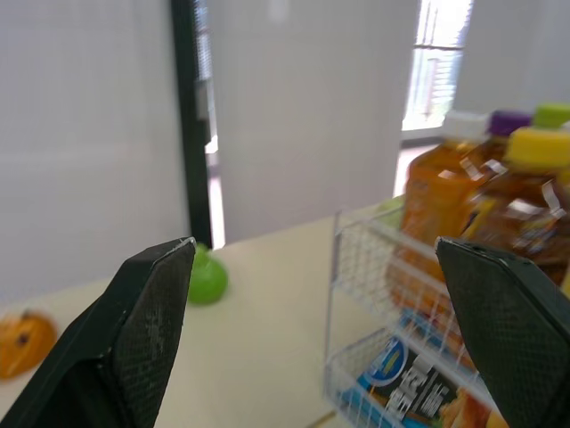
(1) Which is further into the scene, pixel x=201, y=214 or pixel x=523, y=378?
Solution: pixel x=201, y=214
(2) distance from camera to pixel x=496, y=335? Round it. Say it as you would aloud.
Solution: seven centimetres
(3) Would pixel x=451, y=124 be farther from the viewpoint than pixel x=174, y=343? Return a boolean.
Solution: true
(4) Does the camera see pixel x=272, y=155 at a greater distance than pixel x=426, y=227? Return a boolean.
Solution: true
(5) Tell me how far it is between pixel x=451, y=124 and pixel x=426, y=227. Round it. Say it as you would aloud.
Solution: seven centimetres
(6) I'd like to know the distance between pixel x=201, y=214 and pixel x=496, y=335. Round it. Say it as you would aloud.
Solution: seventy-five centimetres
(7) Measure pixel x=523, y=378 to pixel x=272, y=155, straight line. Round it. Say it as you would aloud.
Solution: eighty-two centimetres
